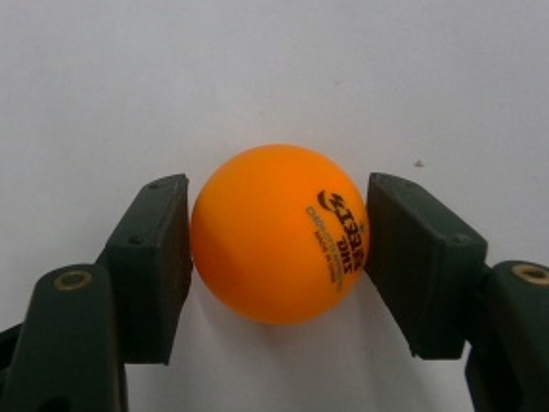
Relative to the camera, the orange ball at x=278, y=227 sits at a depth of 3.0 in.
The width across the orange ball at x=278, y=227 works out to 1.4 in.
